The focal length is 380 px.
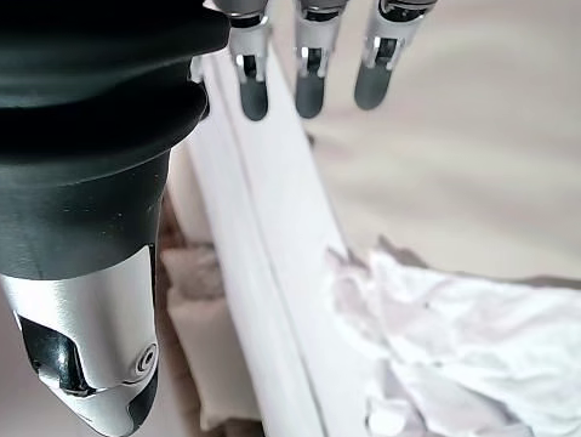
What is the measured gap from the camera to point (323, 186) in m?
0.614

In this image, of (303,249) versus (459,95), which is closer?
(459,95)

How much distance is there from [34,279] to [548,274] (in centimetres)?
38.1

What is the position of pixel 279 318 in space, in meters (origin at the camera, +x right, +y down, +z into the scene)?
(-0.026, 0.240, 0.921)

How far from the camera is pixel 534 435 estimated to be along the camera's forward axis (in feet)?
1.196

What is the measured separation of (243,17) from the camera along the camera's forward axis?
12.6cm

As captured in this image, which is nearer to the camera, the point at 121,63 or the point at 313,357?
the point at 121,63

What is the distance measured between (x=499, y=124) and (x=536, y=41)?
0.067 meters

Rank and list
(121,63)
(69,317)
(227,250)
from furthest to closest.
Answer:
1. (227,250)
2. (69,317)
3. (121,63)

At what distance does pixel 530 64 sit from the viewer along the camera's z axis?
323 millimetres

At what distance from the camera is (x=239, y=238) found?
1.027 meters

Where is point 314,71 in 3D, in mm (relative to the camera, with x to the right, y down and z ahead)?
(11, -64, 167)

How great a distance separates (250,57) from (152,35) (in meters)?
0.120

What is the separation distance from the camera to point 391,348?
20.86 inches

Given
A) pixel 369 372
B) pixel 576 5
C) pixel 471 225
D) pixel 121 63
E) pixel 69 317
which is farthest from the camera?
pixel 369 372

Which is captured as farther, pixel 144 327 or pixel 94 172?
pixel 144 327

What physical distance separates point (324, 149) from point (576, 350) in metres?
0.375

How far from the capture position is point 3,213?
5.8 cm

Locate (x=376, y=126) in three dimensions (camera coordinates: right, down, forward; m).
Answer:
(0.104, -0.112, 0.476)

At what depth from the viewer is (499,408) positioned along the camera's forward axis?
392mm

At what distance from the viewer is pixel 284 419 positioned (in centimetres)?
99.1

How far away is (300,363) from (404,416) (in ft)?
1.195

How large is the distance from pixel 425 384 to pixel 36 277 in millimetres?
516
